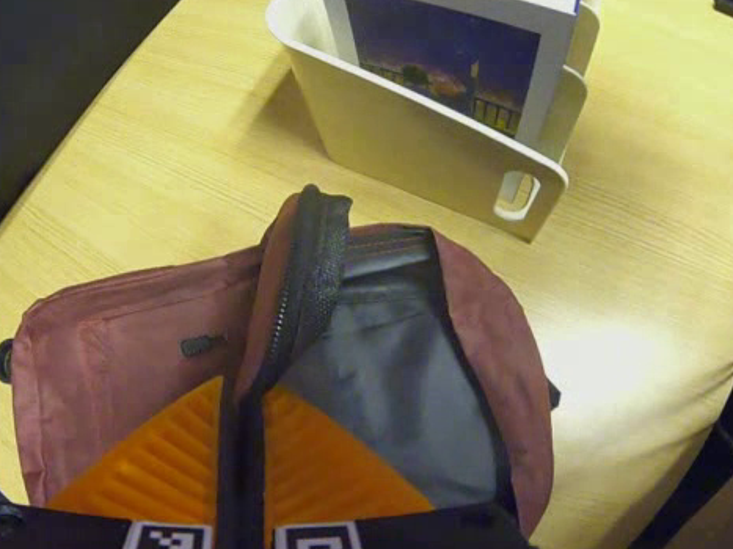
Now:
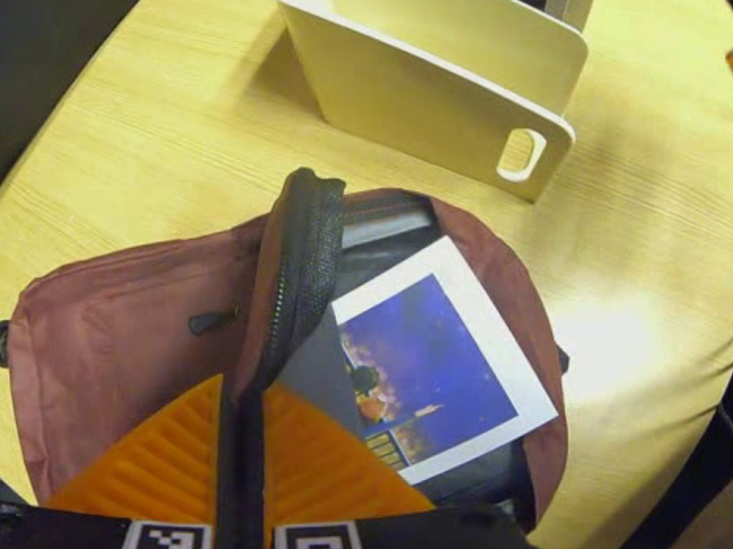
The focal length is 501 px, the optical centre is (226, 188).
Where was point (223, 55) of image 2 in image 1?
[232, 88]
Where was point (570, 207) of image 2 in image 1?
[566, 246]
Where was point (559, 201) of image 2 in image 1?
[555, 240]
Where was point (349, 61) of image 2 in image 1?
[350, 101]
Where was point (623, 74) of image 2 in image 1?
[625, 112]
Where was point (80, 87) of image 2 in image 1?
[92, 113]
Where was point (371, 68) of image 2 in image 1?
[369, 108]
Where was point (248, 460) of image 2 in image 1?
on the gripper
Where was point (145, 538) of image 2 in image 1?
on the gripper
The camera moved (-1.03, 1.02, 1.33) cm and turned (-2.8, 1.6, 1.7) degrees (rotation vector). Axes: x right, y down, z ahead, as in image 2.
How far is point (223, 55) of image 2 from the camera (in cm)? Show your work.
Match in image 1: (232, 88)
Lens distortion: too large to triangulate
Depth ≈ 54.2 cm
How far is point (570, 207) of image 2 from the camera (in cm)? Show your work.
Match in image 1: (566, 246)
Lens distortion: too large to triangulate
Depth ≈ 36.5 cm
